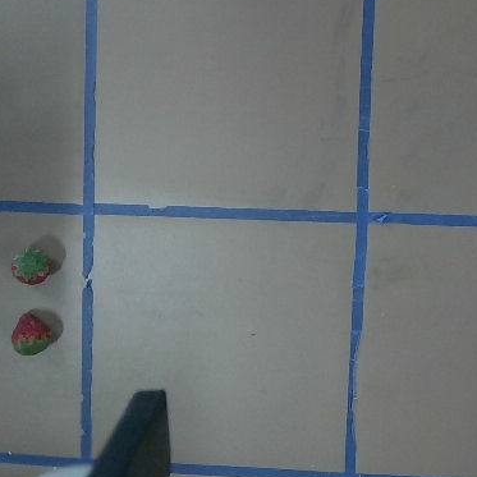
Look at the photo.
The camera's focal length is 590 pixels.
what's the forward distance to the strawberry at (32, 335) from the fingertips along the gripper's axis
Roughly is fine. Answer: Measured along the approach axis, the fingertips are short of the strawberry at (32, 335) by 35 cm.
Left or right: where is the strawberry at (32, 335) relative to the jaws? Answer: Relative to the gripper, the strawberry at (32, 335) is on the left.
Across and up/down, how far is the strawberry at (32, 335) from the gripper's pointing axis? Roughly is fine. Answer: The alignment correction needed for the strawberry at (32, 335) in the gripper's own frame is 25 cm left and 11 cm down.
